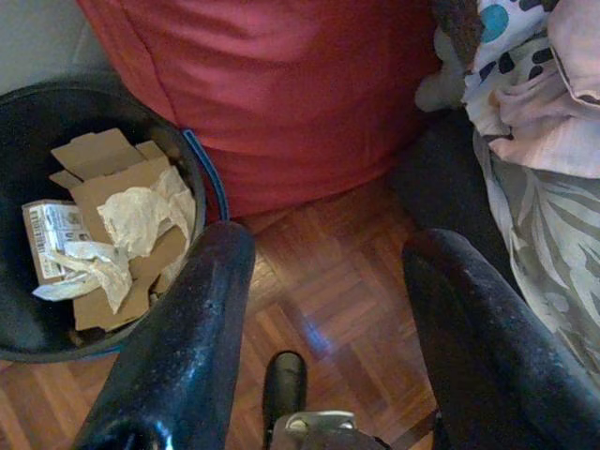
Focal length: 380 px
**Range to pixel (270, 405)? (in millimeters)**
Around 608 mm

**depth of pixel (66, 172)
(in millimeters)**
Around 493 mm

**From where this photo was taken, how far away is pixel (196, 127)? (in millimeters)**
Around 397 mm

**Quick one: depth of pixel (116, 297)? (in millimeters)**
Around 475 mm

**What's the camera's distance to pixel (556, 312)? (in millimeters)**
Around 447 mm

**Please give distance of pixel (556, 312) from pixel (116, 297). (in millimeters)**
Around 542 mm

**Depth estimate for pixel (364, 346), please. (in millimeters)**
Around 649 mm

